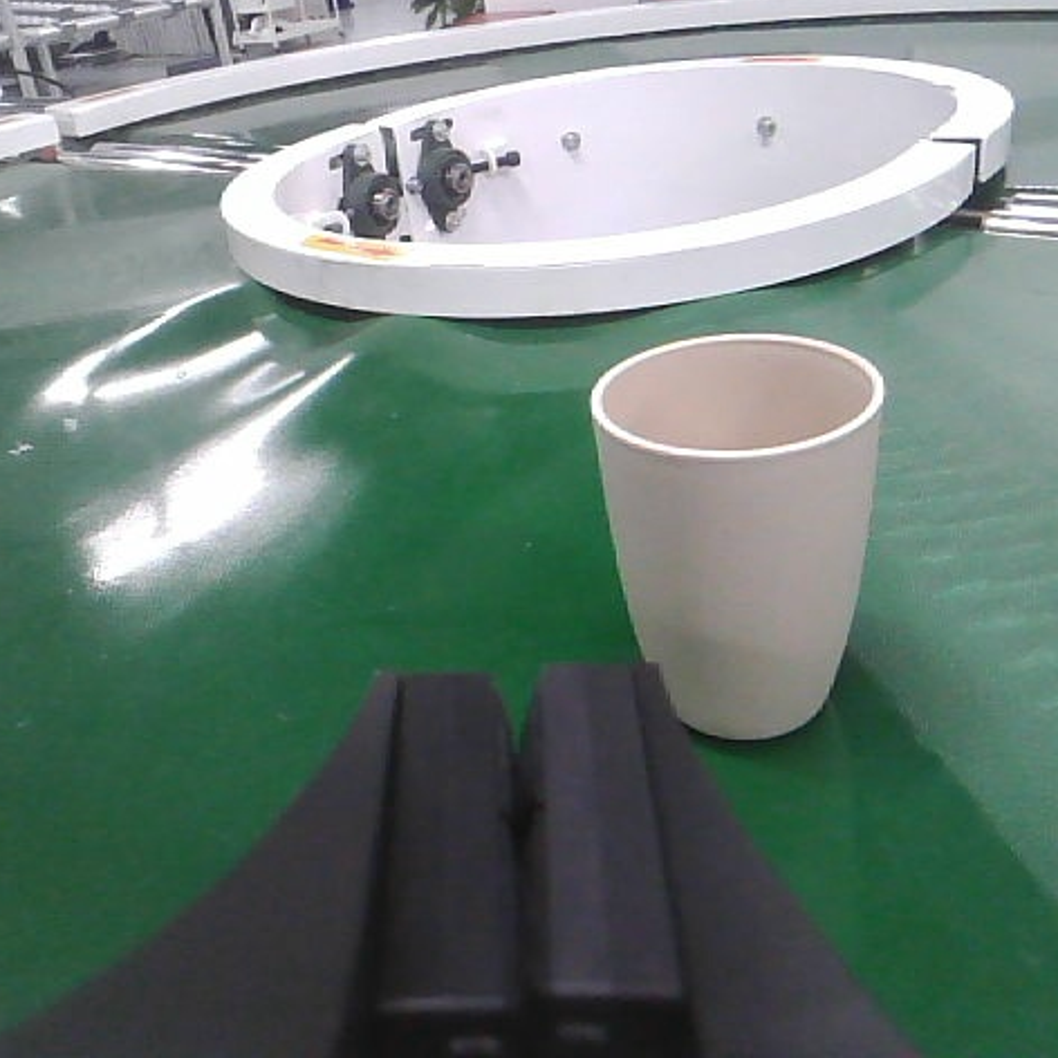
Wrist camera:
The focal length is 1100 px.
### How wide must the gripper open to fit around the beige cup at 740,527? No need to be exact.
7 cm

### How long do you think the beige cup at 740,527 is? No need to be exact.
About 12 cm.

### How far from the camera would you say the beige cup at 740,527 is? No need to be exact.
The depth is 28 cm.

